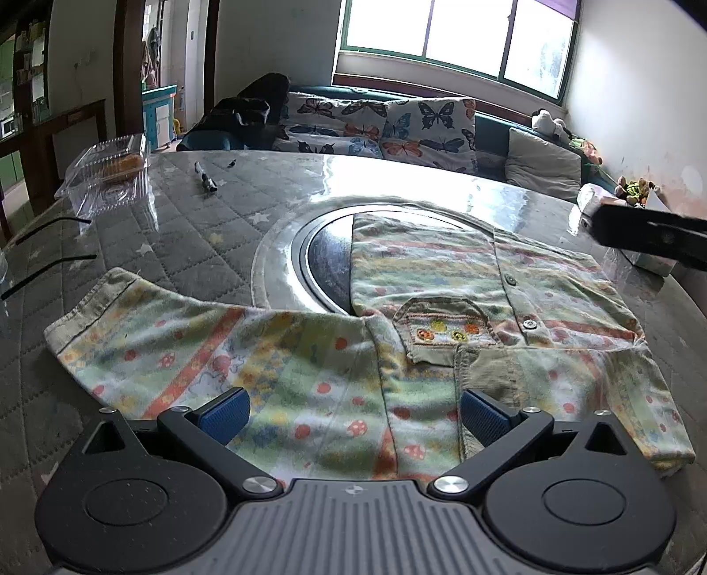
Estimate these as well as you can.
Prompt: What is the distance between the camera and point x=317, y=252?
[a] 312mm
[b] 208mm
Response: a

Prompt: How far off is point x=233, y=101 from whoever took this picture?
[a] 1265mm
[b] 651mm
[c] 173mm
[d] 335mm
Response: a

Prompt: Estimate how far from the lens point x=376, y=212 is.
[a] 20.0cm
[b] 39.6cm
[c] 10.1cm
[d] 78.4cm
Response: b

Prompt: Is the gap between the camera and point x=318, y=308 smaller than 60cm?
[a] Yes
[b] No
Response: a

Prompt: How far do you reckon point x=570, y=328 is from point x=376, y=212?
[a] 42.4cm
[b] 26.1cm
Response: b

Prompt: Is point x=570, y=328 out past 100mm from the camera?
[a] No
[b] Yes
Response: b

